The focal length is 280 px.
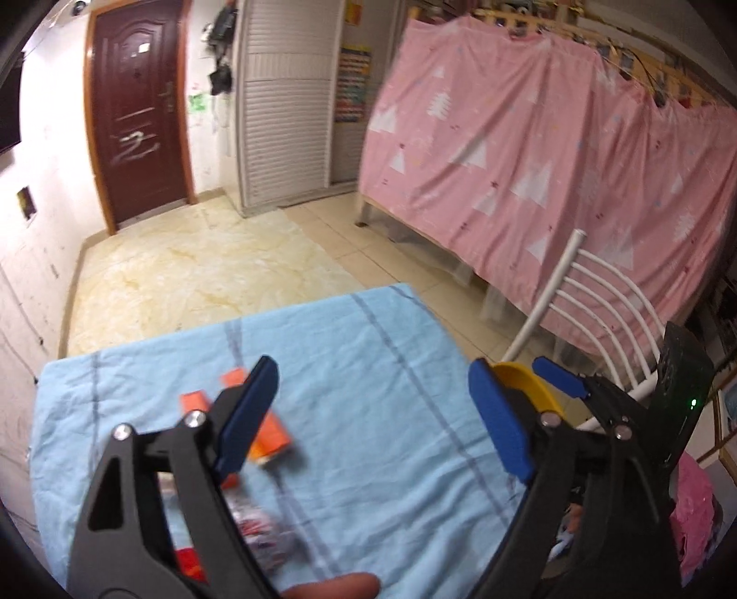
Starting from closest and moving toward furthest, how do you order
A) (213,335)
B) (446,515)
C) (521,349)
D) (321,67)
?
(446,515), (213,335), (521,349), (321,67)

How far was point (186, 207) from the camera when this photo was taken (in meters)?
2.018

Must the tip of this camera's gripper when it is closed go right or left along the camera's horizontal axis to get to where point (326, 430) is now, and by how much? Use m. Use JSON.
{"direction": "left", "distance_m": 0.041}

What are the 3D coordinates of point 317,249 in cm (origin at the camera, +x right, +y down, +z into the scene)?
(-34.1, -26.1, 174.3)

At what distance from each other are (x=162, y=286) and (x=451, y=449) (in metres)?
1.698

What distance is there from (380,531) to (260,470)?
0.112 meters

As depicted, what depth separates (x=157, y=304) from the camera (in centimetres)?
121.2

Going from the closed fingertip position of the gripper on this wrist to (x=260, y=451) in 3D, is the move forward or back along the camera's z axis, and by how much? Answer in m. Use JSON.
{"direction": "forward", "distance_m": 0.061}

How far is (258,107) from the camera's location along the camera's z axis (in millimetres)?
1485

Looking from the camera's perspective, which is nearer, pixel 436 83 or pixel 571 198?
pixel 571 198

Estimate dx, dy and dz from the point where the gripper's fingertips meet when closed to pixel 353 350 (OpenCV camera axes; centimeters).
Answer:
(-2.0, 3.0, 17.7)

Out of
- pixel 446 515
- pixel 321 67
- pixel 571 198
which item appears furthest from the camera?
pixel 321 67

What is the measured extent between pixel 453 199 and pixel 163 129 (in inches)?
88.14

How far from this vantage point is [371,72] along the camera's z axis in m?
1.838

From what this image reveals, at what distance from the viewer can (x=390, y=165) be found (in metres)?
1.576

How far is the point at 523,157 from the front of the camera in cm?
107.7

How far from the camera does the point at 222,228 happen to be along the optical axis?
1.812 meters

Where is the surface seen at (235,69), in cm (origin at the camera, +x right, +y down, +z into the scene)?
(-84.7, -137.5, 120.1)

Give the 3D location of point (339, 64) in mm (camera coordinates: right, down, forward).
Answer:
(-247, -1722, 1639)

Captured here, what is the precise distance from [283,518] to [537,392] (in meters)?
0.447

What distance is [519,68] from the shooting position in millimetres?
889

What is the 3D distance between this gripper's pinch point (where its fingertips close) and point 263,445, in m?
0.142

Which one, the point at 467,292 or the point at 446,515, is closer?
the point at 446,515

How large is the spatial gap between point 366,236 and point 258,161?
3.144 feet

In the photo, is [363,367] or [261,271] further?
[261,271]

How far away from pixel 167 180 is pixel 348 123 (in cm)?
161.6

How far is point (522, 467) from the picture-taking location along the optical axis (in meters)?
0.064
